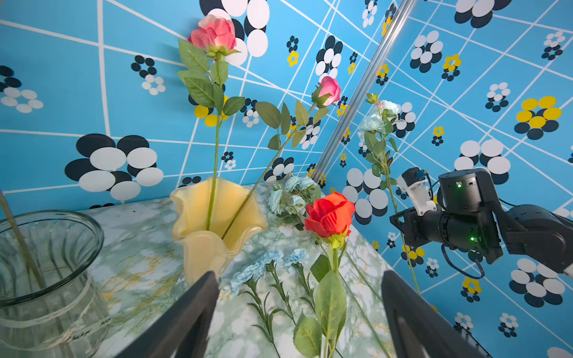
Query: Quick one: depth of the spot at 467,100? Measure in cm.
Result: about 61.3 cm
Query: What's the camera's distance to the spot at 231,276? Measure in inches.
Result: about 18.7 in
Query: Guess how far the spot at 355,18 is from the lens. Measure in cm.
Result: about 60.5 cm
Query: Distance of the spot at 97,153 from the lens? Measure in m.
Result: about 0.407 m
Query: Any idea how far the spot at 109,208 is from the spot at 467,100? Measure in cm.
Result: about 101.7 cm
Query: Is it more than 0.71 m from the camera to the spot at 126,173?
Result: no
